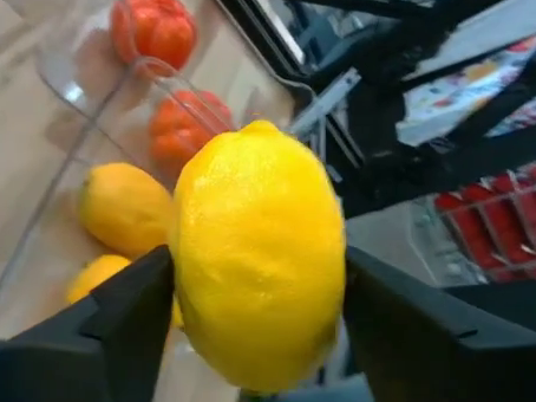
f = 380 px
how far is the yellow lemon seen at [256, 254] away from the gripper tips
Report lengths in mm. 26 millimetres
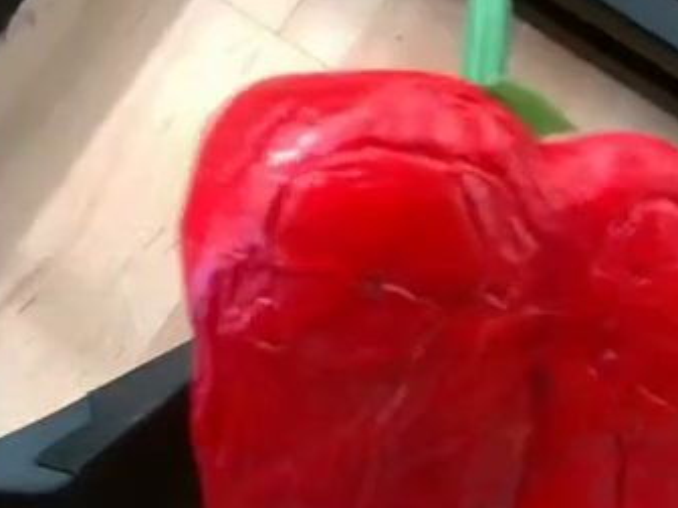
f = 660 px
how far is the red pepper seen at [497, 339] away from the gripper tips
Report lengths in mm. 42 millimetres
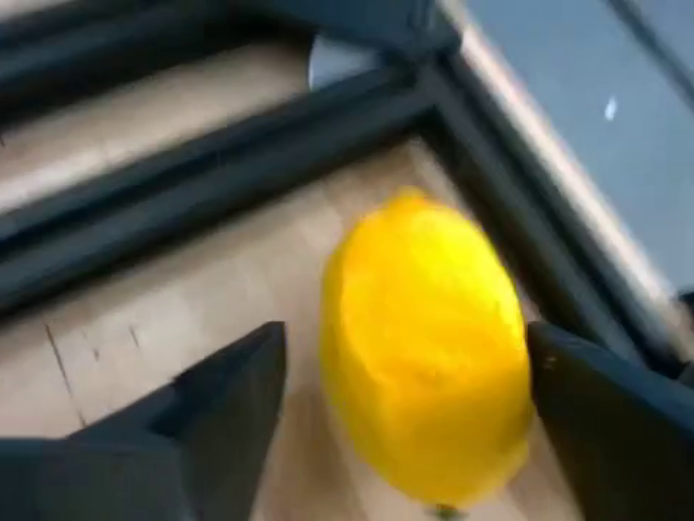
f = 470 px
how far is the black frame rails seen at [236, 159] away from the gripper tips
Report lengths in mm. 68 millimetres
